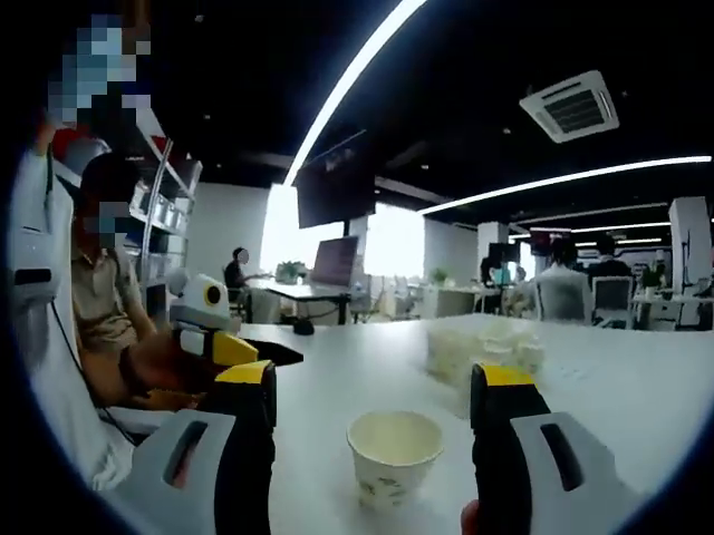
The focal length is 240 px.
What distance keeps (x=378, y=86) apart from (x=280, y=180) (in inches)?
133.54

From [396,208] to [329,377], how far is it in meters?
5.89

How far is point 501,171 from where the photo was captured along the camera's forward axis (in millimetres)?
3676

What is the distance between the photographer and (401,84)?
7.016 ft

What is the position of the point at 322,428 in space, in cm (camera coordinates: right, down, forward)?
(-6.1, 22.2, 24.6)

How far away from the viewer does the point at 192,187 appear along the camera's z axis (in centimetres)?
267.1

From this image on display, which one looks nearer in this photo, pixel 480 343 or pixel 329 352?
pixel 480 343

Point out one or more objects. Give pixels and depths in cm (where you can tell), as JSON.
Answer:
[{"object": "table", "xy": [335, 390], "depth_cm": 36.3}, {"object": "seated person", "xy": [106, 323]}]

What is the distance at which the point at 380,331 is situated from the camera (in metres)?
0.83

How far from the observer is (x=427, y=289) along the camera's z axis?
181.89 inches

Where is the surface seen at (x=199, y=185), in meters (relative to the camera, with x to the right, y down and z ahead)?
(-3.897, -1.685, 4.176)

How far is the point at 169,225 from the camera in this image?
2.00 meters

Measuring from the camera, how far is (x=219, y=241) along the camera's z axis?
4349 millimetres

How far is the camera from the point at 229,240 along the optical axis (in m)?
4.46

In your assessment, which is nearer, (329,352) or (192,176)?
(329,352)

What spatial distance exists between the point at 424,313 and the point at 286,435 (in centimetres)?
466.2

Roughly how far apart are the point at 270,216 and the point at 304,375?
512.1 cm

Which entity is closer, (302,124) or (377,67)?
(377,67)
